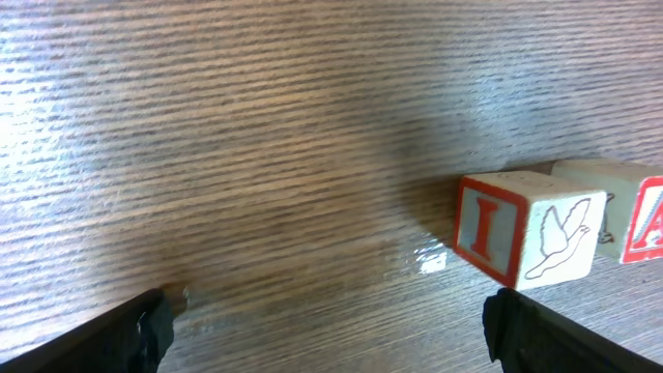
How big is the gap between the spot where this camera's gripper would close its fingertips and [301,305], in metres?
0.020

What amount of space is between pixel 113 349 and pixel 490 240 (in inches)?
4.11

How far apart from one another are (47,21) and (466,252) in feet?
0.433

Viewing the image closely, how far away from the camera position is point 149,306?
8.5cm

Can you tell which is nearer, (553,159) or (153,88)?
(153,88)

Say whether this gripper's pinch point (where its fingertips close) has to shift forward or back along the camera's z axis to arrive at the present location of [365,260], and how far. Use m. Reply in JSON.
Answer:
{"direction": "forward", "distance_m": 0.020}

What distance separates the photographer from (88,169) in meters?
0.084

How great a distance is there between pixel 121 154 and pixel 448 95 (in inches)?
3.80

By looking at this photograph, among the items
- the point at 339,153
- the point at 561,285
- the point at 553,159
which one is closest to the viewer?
the point at 339,153

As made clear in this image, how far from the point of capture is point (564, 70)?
0.120m

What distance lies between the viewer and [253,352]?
0.111 meters

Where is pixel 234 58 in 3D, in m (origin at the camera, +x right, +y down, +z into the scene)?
(-0.026, -0.034, 0.087)

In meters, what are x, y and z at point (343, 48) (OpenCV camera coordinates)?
(0.003, -0.039, 0.095)

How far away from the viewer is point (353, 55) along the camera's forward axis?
9.6 cm

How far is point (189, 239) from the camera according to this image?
0.314 feet

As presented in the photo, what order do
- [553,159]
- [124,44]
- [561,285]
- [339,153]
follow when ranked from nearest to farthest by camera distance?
[124,44] → [339,153] → [553,159] → [561,285]

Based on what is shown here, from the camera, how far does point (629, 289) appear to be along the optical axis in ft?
0.548

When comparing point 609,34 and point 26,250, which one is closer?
point 26,250

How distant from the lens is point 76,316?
0.092 metres

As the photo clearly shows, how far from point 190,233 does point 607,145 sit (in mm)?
161

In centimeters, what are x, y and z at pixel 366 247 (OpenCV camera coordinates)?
(1.1, 2.0, 11.4)

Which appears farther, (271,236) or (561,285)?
(561,285)

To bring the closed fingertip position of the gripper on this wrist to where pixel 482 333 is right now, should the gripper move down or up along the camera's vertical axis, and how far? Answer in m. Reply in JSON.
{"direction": "down", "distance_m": 0.028}

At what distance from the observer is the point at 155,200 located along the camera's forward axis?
9.0cm

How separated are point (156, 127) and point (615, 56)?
0.161 meters

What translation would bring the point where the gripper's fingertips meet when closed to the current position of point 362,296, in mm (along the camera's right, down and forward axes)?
(11, 5, 23)

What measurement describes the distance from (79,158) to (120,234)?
0.87 inches
